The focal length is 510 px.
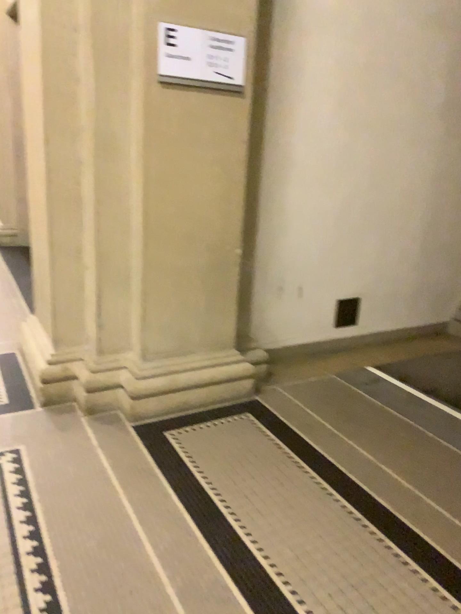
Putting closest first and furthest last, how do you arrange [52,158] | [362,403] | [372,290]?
[52,158]
[362,403]
[372,290]

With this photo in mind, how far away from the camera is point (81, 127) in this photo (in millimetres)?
2389

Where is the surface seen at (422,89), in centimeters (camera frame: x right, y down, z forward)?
(123, -135, 324)

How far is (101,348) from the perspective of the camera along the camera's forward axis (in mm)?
2643

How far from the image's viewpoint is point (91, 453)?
224 cm

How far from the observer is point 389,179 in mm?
3322

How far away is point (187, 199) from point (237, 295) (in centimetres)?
59

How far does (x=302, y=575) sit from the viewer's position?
166 cm

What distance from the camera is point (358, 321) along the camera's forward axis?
3525 mm

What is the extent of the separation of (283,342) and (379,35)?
1929mm

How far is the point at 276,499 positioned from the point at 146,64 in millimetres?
1939

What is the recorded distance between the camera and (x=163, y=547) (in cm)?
174

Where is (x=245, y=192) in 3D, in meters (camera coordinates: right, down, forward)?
(0.08, -0.54, 2.53)

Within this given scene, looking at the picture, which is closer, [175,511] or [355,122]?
[175,511]

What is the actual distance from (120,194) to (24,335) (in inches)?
57.6

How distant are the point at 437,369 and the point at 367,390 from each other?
0.78 metres

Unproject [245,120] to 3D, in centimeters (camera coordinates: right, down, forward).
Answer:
(7, -86, 241)

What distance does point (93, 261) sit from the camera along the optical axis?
2.52 metres

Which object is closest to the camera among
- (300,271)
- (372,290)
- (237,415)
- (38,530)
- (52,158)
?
(38,530)

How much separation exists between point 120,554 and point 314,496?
797 millimetres

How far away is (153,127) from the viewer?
7.57ft

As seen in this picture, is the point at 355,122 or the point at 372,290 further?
the point at 372,290

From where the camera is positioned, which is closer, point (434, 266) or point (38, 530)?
point (38, 530)
